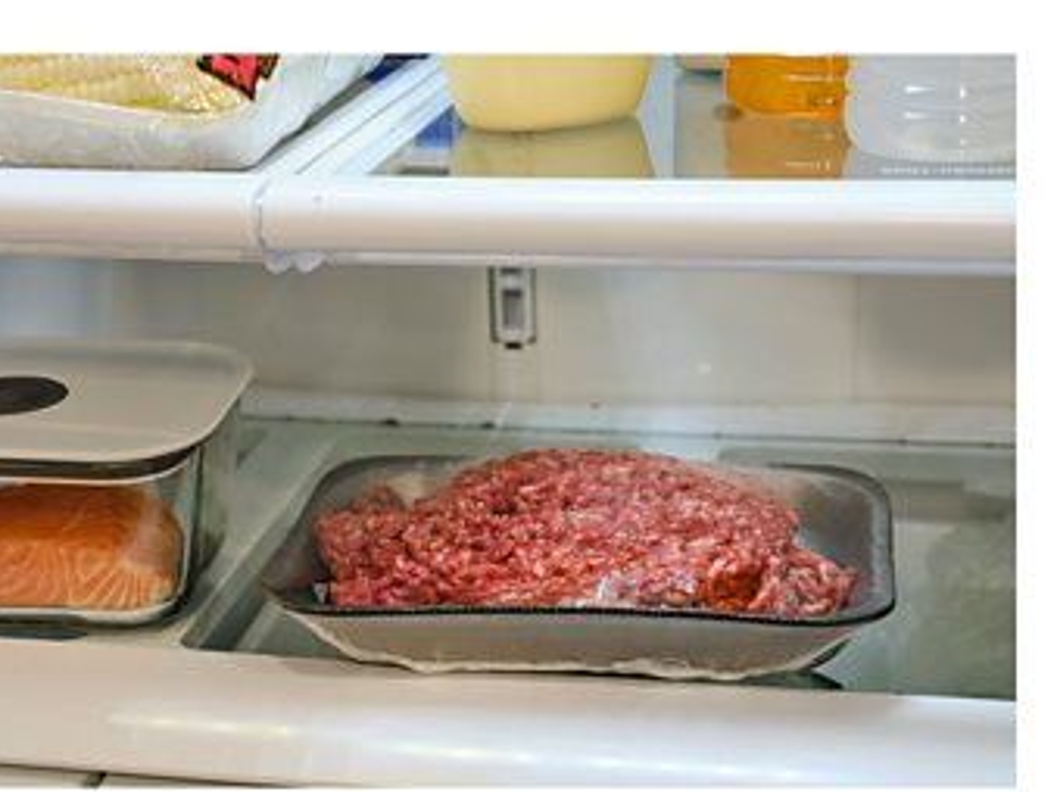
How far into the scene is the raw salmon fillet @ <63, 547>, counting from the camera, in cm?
111 centimeters

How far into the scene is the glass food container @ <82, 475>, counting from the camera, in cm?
110 centimeters

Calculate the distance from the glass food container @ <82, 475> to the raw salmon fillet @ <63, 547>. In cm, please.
3 centimeters

